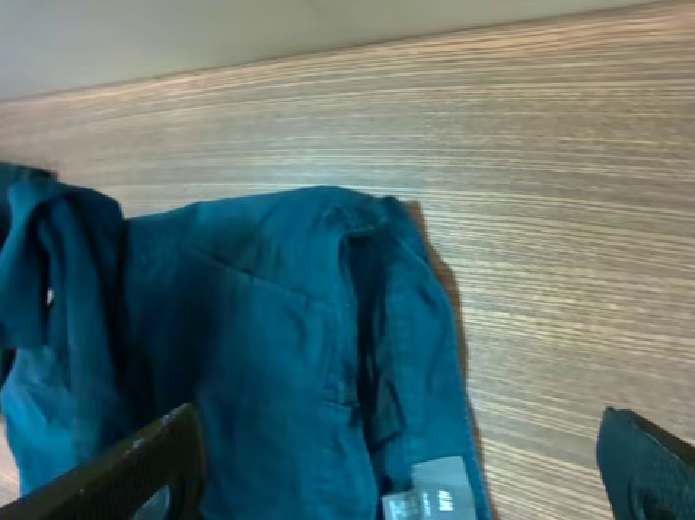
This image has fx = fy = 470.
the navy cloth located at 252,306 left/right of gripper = Left
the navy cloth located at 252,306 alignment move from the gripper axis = Left: 4.2 inches and down: 3.5 inches
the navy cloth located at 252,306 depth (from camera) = 12.3 inches
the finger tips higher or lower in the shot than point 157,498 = Higher
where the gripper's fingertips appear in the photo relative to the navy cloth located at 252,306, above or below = Below
